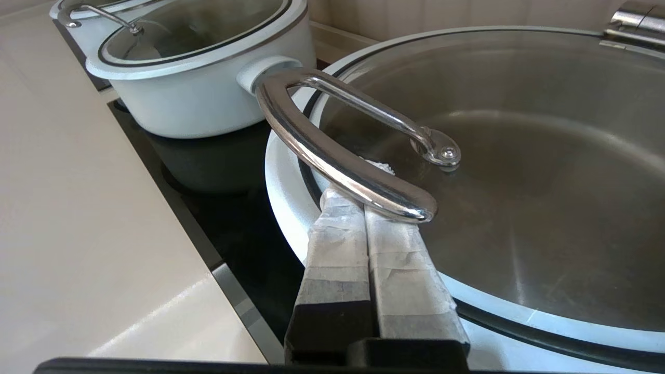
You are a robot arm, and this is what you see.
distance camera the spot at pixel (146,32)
50.7 centimetres
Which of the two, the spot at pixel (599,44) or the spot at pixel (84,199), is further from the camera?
The spot at pixel (84,199)
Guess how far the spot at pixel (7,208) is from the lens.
44.4 centimetres
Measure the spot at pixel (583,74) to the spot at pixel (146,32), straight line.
57.0 centimetres
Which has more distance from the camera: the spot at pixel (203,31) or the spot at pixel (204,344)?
The spot at pixel (203,31)
